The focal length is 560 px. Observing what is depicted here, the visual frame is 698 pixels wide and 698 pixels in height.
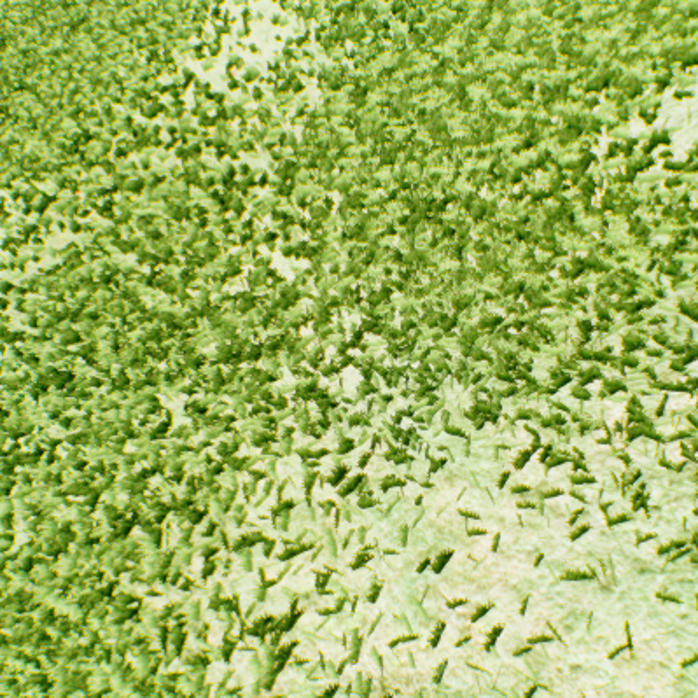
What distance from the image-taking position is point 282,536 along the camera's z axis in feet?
8.64

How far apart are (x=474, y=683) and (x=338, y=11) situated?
218 inches

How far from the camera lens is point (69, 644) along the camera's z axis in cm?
279

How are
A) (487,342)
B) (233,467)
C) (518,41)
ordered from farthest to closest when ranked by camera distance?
(518,41) > (233,467) > (487,342)

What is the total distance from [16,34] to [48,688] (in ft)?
33.1

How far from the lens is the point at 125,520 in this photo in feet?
9.95

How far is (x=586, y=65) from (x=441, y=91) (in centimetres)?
98

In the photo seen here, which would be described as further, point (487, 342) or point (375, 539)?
point (487, 342)

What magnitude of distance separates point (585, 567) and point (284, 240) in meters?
2.76

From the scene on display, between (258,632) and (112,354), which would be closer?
(258,632)

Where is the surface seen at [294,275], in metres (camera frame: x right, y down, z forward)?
(-0.31, -0.44, 3.58)

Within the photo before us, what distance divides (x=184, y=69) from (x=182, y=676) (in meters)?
5.62

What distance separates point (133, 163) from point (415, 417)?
4.07 m

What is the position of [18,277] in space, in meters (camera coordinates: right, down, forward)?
(-2.77, -0.58, 5.21)

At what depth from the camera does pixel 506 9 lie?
4157 mm

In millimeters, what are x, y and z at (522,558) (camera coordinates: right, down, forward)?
(686, 830, 2082)

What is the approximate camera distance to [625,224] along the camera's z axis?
2.74 meters

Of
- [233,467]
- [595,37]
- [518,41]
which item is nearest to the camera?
[233,467]

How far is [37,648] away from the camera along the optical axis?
2854 mm

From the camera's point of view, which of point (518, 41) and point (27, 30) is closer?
point (518, 41)

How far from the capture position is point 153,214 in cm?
480

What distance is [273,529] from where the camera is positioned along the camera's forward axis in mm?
2677

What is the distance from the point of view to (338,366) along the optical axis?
121 inches
